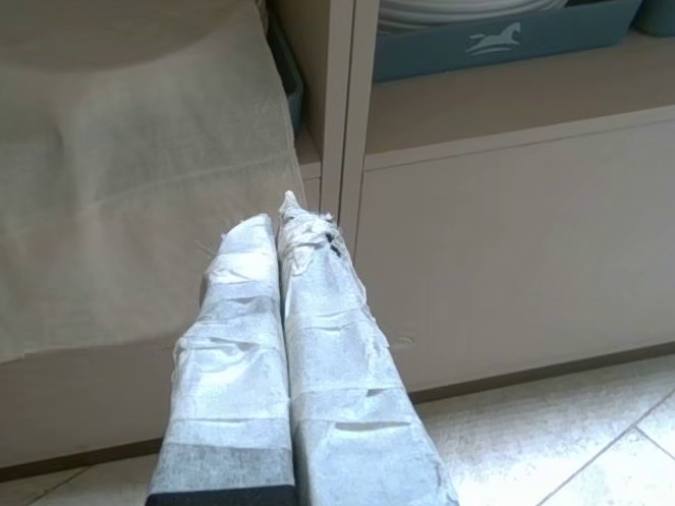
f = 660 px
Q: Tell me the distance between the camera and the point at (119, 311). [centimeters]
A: 46.2
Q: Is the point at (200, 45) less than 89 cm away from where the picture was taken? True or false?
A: True.
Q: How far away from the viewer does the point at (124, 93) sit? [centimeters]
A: 43.3
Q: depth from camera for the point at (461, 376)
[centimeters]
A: 77.2
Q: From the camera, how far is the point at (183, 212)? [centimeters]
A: 46.0
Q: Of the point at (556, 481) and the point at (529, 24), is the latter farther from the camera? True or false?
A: False.
